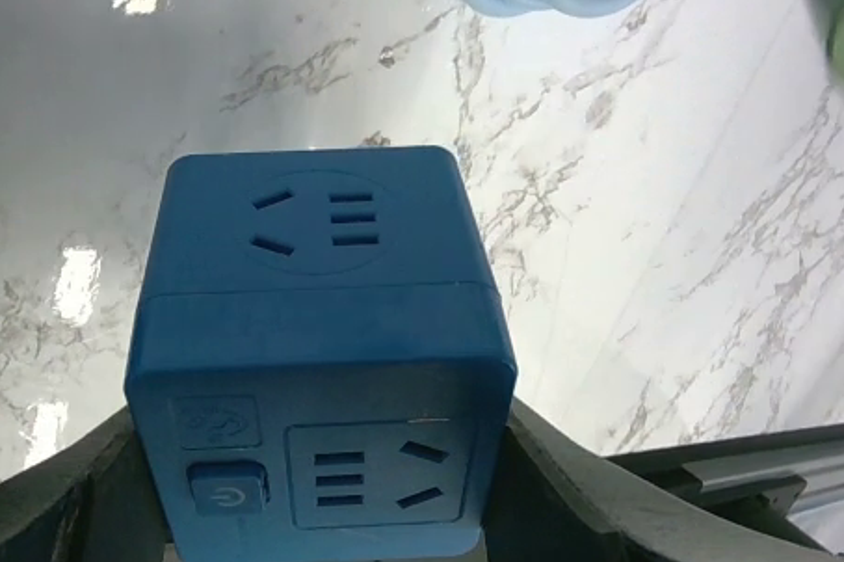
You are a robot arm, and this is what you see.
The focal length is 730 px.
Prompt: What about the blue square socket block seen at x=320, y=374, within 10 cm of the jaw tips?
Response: Yes

